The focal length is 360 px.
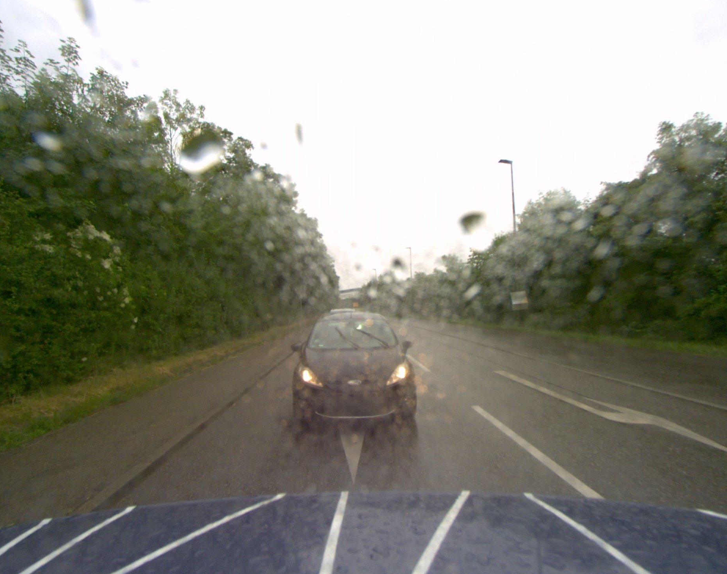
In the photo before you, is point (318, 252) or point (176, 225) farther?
point (318, 252)

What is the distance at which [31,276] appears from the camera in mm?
5639

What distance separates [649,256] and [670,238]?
2117 millimetres

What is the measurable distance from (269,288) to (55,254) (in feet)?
76.5

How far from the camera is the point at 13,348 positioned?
5.67 m

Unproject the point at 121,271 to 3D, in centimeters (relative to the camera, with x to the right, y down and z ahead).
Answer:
(-580, -36, 827)

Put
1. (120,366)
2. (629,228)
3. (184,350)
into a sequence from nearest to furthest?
(120,366) < (184,350) < (629,228)

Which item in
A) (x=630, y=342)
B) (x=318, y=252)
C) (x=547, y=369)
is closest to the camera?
(x=547, y=369)

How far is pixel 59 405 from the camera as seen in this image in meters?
5.63

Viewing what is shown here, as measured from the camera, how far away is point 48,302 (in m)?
6.06

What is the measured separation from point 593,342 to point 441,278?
26.1 meters

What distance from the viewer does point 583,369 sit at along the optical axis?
8.74 m

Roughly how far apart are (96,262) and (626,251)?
1728 cm

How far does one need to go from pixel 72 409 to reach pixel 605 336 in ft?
57.5

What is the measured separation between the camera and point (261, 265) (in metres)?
21.3

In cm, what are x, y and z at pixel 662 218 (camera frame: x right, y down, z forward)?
(1030, -232, 1317)

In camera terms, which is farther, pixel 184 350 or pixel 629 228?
pixel 629 228

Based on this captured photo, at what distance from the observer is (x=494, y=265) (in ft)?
86.9

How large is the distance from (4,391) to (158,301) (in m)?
4.24

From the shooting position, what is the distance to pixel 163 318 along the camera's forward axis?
987cm

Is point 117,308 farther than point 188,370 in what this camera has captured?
No

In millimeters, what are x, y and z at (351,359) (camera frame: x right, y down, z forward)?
(-191, 1079, 5222)

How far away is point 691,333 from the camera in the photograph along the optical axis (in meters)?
12.2
